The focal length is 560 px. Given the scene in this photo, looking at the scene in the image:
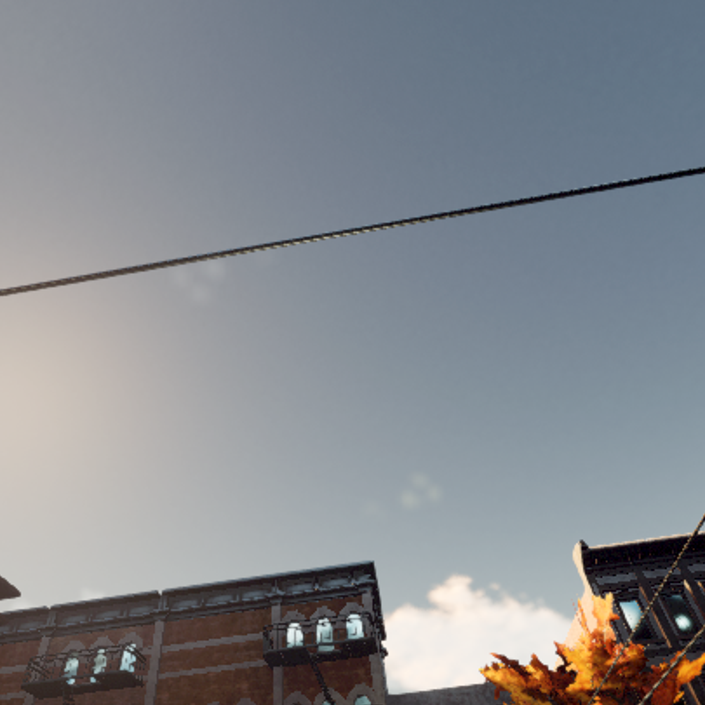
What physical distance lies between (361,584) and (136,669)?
25.3ft

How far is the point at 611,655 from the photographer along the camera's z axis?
10.4m

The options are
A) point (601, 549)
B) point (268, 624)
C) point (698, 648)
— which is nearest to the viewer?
point (268, 624)

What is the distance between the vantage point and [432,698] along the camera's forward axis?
17210mm

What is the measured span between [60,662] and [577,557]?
19082 millimetres

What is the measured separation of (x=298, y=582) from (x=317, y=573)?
2.44ft

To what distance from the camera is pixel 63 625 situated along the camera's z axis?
17.9 m

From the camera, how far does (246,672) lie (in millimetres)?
16313

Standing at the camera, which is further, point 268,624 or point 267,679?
point 268,624

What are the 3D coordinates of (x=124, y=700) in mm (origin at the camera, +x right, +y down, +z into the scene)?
(-7118, 10887, 16021)

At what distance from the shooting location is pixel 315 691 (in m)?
15.7

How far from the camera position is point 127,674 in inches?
610

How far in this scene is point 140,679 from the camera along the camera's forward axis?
16383mm

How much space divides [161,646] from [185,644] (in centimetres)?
79

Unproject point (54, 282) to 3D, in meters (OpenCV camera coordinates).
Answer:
(-1.40, -0.31, 2.57)

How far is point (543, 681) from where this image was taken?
1050cm

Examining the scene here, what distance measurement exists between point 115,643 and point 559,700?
14.1 metres

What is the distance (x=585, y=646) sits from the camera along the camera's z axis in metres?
10.6

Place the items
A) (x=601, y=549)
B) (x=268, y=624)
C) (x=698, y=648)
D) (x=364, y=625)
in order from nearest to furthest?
1. (x=364, y=625)
2. (x=268, y=624)
3. (x=698, y=648)
4. (x=601, y=549)

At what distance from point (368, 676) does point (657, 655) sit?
10.3m

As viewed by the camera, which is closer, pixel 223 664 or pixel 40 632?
pixel 223 664

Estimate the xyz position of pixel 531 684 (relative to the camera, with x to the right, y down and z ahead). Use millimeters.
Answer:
(3542, 6690, 10724)

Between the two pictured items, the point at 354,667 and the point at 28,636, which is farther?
the point at 28,636
